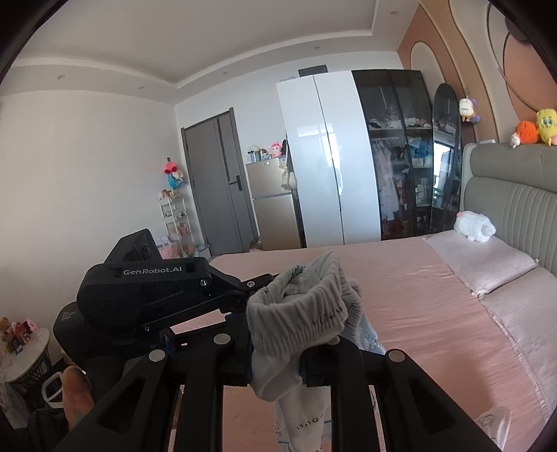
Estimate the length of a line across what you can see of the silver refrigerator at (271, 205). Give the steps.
Physical span ~ 41.9 cm
Endpoints: (254, 209), (294, 201)
Span in the image = sqrt((294 - 254)**2 + (209 - 201)**2) = 41 px
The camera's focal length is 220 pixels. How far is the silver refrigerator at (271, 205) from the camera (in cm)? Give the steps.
Depth = focal length * physical span / span in the image = 220 * 41.9 / 41 = 224.8 cm
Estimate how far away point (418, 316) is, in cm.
57.0
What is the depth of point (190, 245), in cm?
260.2
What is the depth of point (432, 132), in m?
1.401
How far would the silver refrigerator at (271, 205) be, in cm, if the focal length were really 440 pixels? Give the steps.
Depth = focal length * physical span / span in the image = 440 * 41.9 / 41 = 449.7 cm
